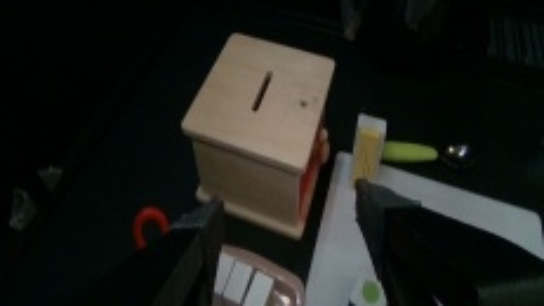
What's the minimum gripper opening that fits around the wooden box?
~0.146 m
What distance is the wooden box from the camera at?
~0.401 m
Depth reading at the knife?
~0.501 m
